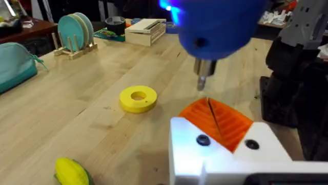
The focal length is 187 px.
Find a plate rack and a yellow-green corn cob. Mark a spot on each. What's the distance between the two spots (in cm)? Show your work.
Plate rack: at (76, 53), depth ≈ 63.7 cm
Yellow-green corn cob: at (72, 172), depth ≈ 27.1 cm
Gap in the image plane ≈ 30.0 cm
Depth gap = 63.7 - 27.1 = 36.6 cm
Total distance = √(gap in the image plane² + depth gap²) = √(30.0² + 36.6²) = 47.3 cm
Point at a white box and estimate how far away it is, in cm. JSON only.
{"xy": [146, 31], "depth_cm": 72.0}
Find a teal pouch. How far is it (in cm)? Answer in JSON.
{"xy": [15, 67], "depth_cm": 48.9}
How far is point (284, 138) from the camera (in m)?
0.376
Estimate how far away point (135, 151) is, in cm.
34.0
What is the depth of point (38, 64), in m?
0.600
